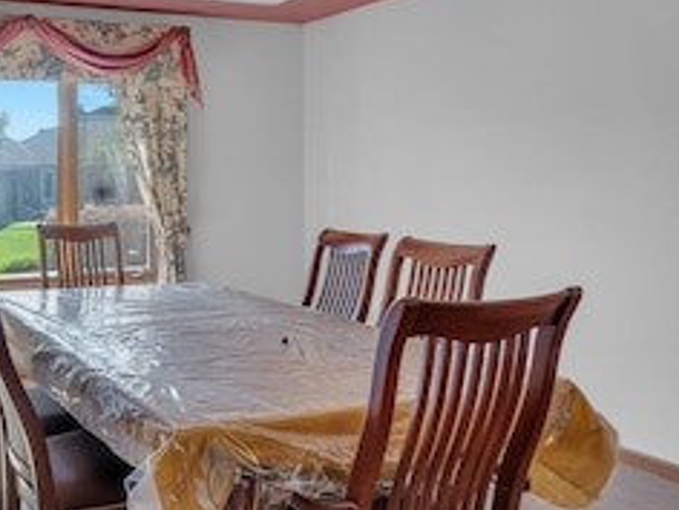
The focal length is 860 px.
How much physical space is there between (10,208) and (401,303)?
3955 millimetres

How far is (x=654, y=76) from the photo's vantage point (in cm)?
409

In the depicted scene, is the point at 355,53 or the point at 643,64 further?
the point at 355,53

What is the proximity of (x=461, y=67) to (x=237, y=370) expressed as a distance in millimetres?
3083

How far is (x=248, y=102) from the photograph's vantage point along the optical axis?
5.94 metres

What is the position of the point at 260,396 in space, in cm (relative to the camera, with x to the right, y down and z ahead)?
(-20, 33, 213)

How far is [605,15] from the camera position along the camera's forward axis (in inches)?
167

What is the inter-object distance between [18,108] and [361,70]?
2.21 meters

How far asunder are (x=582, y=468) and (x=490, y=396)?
0.60 meters

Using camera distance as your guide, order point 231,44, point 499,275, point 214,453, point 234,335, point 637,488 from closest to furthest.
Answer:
point 214,453 → point 234,335 → point 637,488 → point 499,275 → point 231,44

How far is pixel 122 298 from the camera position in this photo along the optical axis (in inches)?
134

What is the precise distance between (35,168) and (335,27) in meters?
2.22

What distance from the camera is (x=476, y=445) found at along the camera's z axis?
1981mm

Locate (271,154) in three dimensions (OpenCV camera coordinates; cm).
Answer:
(-50, -71, 608)

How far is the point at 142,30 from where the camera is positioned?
5275mm

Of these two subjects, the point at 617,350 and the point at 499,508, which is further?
the point at 617,350

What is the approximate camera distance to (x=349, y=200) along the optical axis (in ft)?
19.2

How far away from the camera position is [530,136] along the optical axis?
4.63 meters

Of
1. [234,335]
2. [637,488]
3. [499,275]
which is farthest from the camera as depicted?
[499,275]

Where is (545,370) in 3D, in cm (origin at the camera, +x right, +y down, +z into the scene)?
(41, 23, 200)

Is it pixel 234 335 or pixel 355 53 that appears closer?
pixel 234 335

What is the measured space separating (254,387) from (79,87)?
12.0ft

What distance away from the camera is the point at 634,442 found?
14.3 feet
